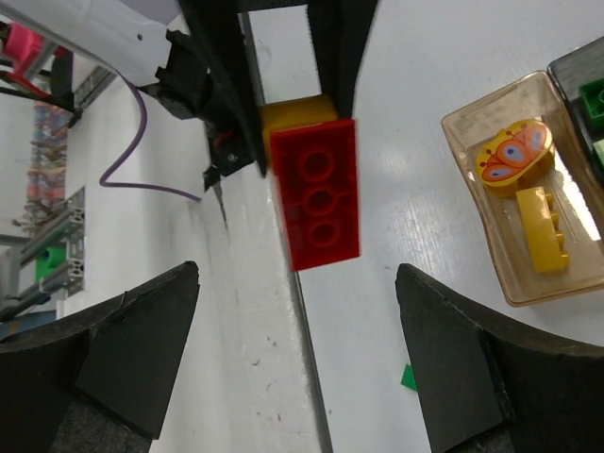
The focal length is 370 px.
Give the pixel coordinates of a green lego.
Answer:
(595, 99)

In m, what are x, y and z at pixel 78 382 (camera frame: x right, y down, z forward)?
(-0.047, 0.032, 0.075)

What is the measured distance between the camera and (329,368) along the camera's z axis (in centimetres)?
39.6

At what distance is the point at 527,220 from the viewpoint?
0.285 meters

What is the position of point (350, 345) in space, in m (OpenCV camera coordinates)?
(0.043, 0.127, 0.388)

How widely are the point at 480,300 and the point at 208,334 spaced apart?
14.62 inches

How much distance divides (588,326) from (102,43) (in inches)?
20.36

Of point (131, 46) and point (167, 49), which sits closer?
point (131, 46)

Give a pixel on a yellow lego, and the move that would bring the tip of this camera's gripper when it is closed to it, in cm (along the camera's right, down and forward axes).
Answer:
(545, 228), offset (18.3, -1.5, 12.7)

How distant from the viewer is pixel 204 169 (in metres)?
0.606

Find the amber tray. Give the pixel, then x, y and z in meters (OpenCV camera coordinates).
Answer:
(502, 225), at (0.170, 0.000, 0.325)

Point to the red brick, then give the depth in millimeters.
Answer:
[316,193], 144 millimeters

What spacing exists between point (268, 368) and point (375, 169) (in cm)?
26.2

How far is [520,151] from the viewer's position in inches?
11.67

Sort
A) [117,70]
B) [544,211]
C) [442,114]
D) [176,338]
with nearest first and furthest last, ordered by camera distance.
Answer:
[176,338]
[544,211]
[442,114]
[117,70]

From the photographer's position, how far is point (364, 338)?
380mm

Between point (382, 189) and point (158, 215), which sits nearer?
point (382, 189)

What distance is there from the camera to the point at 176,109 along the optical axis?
1.573 feet

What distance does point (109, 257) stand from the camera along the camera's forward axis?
2.340ft

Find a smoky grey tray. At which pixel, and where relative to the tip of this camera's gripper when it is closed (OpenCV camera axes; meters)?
(578, 74), offset (0.211, -0.134, 0.132)

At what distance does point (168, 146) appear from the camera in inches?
26.44

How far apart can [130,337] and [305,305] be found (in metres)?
0.343
